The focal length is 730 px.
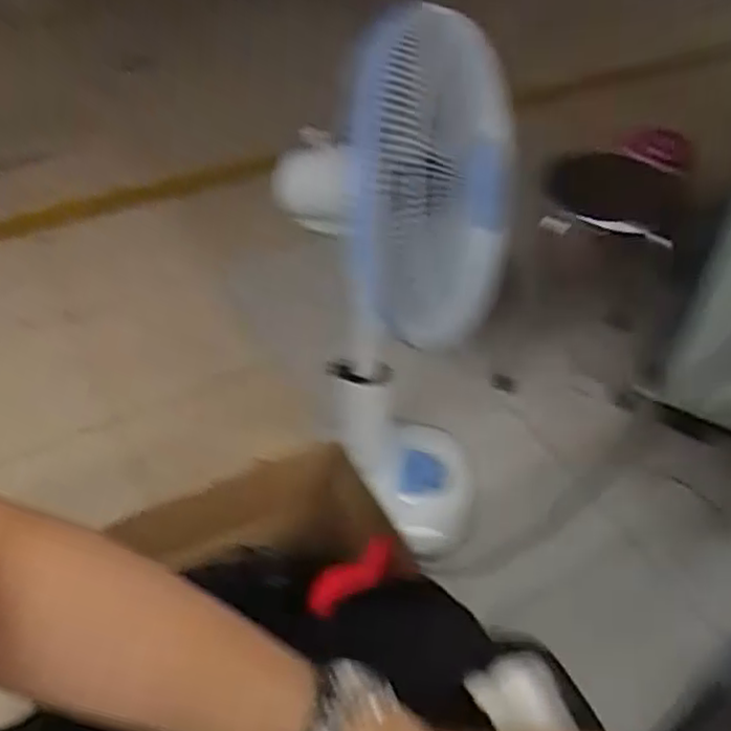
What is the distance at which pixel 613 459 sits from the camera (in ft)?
5.14

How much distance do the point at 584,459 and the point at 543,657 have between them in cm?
131.0

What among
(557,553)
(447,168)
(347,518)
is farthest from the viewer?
(557,553)

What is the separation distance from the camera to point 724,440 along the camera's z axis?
58.52 inches

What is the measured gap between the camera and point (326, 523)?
1118 millimetres

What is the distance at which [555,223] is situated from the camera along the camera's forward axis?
4.490 feet

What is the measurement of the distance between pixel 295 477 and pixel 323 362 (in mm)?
249

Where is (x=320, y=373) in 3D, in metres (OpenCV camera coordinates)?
(-0.079, 0.014, 1.309)

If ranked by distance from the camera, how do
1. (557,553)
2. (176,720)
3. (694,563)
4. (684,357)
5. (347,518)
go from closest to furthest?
(176,720), (347,518), (694,563), (557,553), (684,357)

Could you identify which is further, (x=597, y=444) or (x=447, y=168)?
(x=597, y=444)

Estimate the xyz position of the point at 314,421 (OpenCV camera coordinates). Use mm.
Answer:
(-95, 105, 1370)

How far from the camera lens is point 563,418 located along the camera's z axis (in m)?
1.67

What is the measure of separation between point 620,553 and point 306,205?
3.271ft

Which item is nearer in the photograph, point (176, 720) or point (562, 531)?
point (176, 720)

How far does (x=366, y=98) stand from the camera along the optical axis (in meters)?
0.94

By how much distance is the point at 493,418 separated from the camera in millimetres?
1686

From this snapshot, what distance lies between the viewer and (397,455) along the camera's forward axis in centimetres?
144.7

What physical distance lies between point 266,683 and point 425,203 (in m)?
0.68

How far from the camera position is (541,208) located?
1501 millimetres

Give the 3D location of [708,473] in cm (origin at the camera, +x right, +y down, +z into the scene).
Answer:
(70.8, 22.4, 146.4)

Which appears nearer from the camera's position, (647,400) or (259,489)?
(259,489)

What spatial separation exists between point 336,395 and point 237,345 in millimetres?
229

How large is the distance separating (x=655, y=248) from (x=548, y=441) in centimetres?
48.6
